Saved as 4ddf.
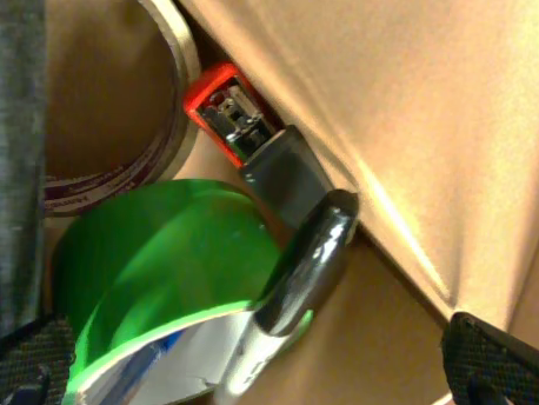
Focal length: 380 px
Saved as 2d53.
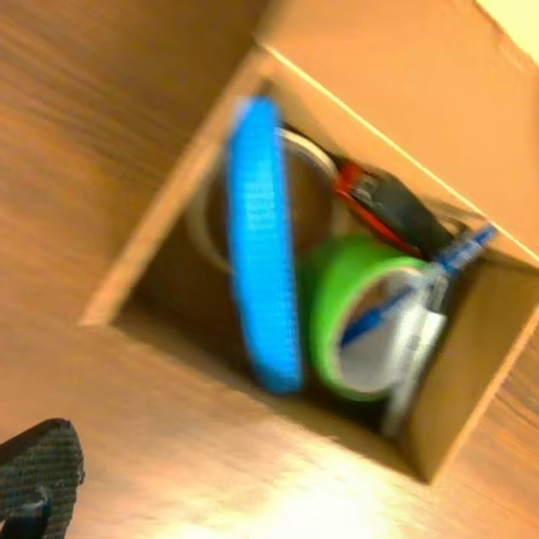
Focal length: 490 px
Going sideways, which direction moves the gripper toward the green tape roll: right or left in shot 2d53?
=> right
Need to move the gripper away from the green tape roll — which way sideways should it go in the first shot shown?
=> right
